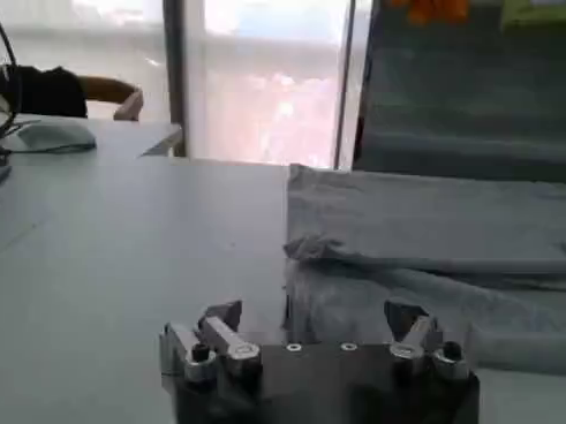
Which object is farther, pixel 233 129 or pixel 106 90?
pixel 233 129

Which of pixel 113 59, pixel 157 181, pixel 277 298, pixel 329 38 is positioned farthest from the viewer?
pixel 113 59

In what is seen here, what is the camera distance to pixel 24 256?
29.8 centimetres

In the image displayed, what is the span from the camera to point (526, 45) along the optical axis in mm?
1230

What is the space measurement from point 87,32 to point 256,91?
2.431ft

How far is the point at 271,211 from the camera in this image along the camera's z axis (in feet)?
1.291

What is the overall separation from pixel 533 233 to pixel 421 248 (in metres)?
0.134

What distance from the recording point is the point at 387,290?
0.271m

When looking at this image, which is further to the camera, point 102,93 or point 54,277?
point 102,93

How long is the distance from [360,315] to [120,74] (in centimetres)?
171.4

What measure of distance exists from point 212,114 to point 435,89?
0.896 meters

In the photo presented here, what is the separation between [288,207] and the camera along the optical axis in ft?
1.312

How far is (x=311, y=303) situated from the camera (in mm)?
249

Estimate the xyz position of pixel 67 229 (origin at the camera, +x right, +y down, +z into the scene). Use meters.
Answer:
(-0.191, 0.016, 0.339)

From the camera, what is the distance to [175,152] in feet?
5.640

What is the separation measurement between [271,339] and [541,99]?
1473 millimetres

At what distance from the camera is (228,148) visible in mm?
1696

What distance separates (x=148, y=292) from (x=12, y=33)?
1.885 m

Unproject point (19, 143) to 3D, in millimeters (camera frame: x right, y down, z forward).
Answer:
(-379, -98, 552)

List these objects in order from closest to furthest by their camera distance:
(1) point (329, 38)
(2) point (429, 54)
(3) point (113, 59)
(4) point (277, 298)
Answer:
(4) point (277, 298)
(2) point (429, 54)
(1) point (329, 38)
(3) point (113, 59)

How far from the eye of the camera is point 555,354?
0.223m

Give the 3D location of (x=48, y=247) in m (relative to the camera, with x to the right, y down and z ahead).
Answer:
(-0.191, 0.029, 0.312)

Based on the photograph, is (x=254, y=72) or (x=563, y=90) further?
(x=254, y=72)
